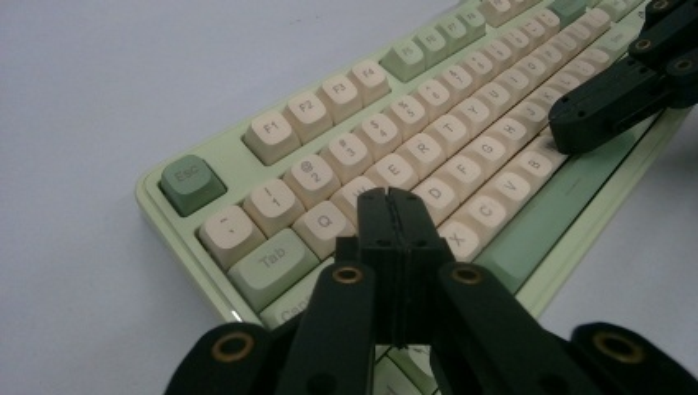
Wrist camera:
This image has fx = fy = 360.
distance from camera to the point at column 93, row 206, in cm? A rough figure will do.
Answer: approx. 17cm
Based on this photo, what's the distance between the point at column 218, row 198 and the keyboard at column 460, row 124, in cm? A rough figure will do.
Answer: approx. 11cm
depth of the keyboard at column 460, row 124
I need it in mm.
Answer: approx. 166mm
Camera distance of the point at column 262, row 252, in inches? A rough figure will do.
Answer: approx. 5in
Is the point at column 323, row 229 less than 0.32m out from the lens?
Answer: yes
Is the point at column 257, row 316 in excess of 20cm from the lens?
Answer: no
